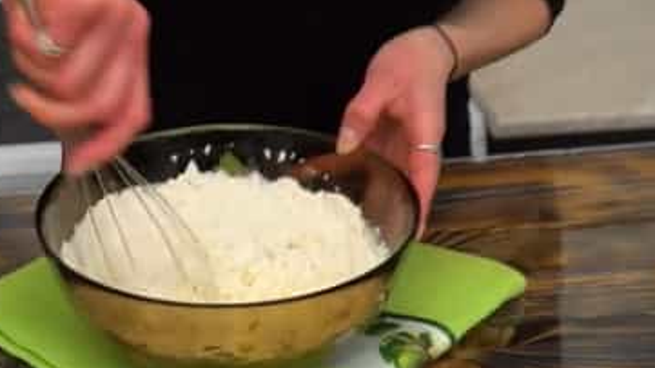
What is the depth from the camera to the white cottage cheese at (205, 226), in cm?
92.6
